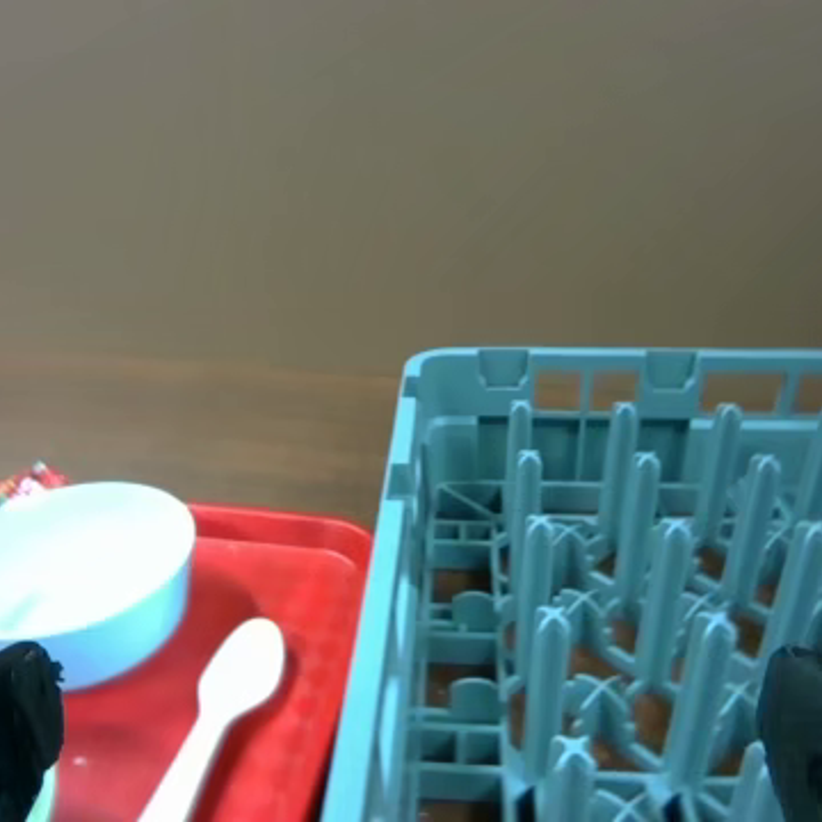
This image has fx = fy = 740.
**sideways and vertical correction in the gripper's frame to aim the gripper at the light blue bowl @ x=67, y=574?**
18.2cm left, 17.1cm down

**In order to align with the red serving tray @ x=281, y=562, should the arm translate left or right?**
left

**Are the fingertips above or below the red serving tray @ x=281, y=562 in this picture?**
below

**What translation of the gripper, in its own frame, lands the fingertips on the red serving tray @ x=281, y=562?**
7.2cm left, 17.8cm down, 26.7cm forward

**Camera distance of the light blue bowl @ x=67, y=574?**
39.0cm

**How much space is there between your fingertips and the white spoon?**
25.5cm

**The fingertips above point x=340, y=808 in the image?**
yes

